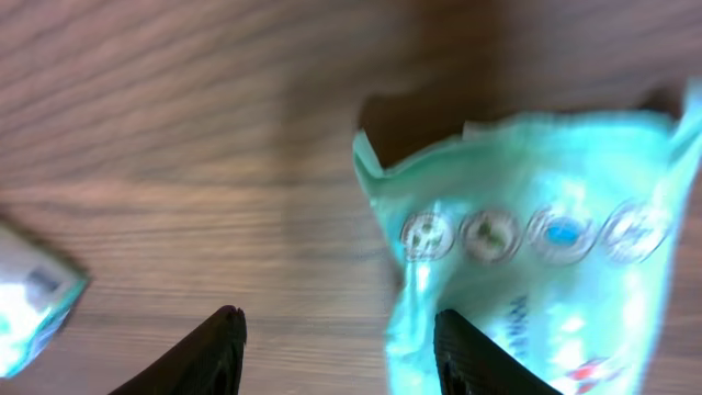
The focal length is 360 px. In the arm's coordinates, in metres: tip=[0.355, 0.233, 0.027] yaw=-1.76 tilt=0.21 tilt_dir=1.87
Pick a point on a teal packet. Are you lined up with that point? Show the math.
Teal packet: pixel (530, 212)
Where the gripper would land: (366, 247)
Error right in the image ≈ 0.043 m
Error up in the image ≈ 0.030 m
Image right, in the arm's axes = (cos(yaw), sin(yaw)) = (cos(-1.76), sin(-1.76)) = (-0.188, -0.982)
Image up, in the arm's axes = (-sin(yaw), cos(yaw)) = (0.982, -0.188)
Move = error right × image right + error up × image up = 0.043 × (-0.188, -0.982) + 0.030 × (0.982, -0.188) = (0.021, -0.048) m
Target = tip + move = (0.355, 0.233) + (0.021, -0.048) = (0.376, 0.185) m
Length of the move = √(0.021² + (-0.048)²) = 0.052 m
Lined up (within 0.02 m)? 0.052 ≥ 0.02, so no
